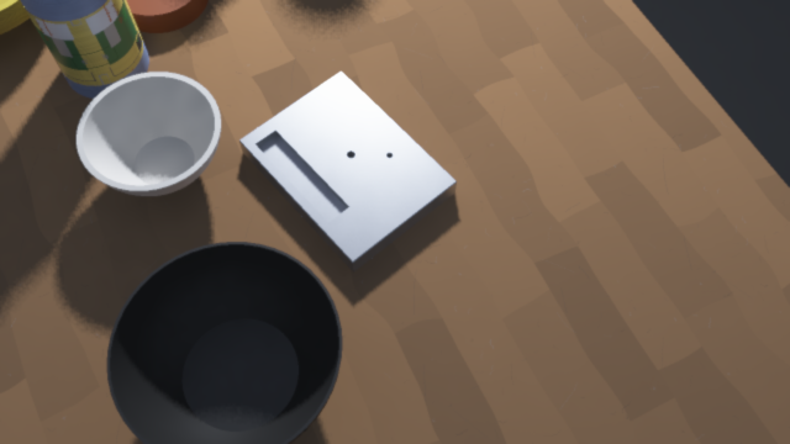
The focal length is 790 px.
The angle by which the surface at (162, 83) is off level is 74°.
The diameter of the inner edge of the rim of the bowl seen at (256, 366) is 4.6 in.
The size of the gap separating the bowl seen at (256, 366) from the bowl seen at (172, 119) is 2.0 in.
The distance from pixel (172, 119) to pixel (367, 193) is 5.5 in.
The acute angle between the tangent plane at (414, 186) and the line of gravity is 90°.
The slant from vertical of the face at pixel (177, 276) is 18°.
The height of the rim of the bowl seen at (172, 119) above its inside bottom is 1.5 in.
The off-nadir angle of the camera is 27°.
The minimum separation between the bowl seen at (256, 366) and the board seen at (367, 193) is 1.6 in.
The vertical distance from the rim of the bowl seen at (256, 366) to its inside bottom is 1.9 in.
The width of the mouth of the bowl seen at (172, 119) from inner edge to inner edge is 3.1 in.
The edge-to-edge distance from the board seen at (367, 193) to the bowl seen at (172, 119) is 0.7 in.
